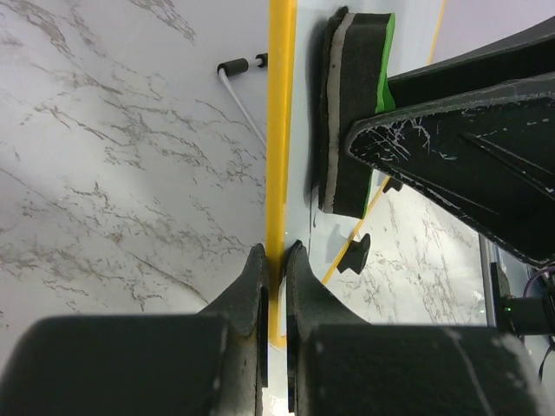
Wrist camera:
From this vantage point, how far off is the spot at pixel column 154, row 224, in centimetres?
17.8
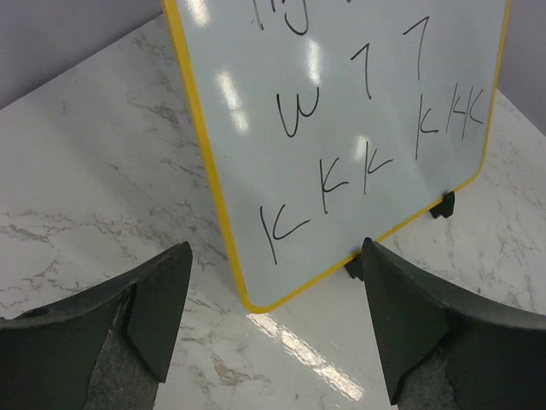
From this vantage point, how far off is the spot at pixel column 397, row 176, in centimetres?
31.3
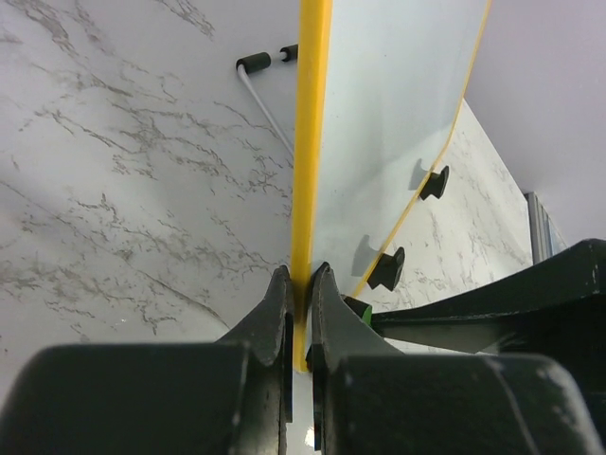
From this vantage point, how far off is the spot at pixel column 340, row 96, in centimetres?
10.6
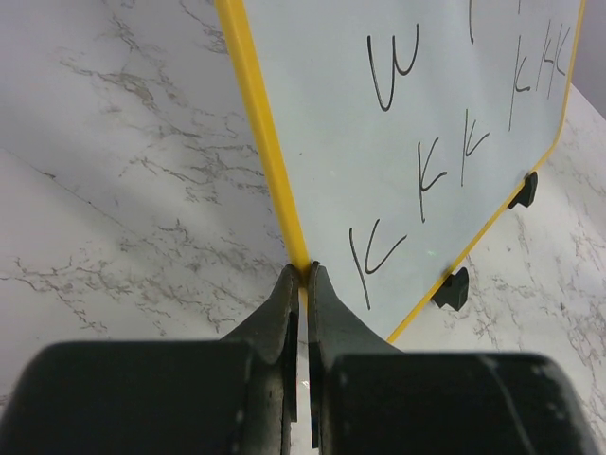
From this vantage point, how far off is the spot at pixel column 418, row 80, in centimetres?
16.2
